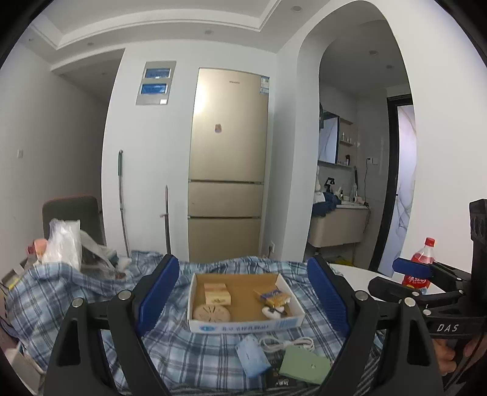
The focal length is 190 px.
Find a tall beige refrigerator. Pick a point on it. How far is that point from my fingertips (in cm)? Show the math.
Where the fingertips would meet: at (243, 254), depth ≈ 13.1 cm
Tall beige refrigerator: at (229, 134), depth ≈ 119.6 cm
Forward = object depth − fingertip depth = 119.6 − 13.1 = 106.5 cm
Right of the fingertips ≈ -9.9 cm
Down from the fingertips ≈ -51.6 cm
Straight-line distance = √(forward² + right² + down²) = √(106.5² + (-9.9)² + (-51.6)²) = 118.8 cm
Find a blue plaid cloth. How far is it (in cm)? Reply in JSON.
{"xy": [185, 358], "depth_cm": 23.2}
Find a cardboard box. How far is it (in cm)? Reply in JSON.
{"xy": [246, 308], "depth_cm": 40.3}
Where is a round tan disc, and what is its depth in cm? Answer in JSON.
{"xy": [205, 312], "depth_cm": 35.2}
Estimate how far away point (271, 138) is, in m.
1.816
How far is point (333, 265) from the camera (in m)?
0.651
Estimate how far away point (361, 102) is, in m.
1.880
